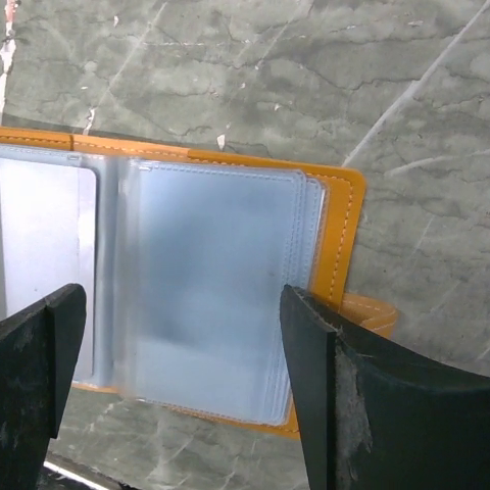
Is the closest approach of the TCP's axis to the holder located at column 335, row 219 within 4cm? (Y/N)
N
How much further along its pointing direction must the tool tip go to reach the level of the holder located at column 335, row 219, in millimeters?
about 19mm
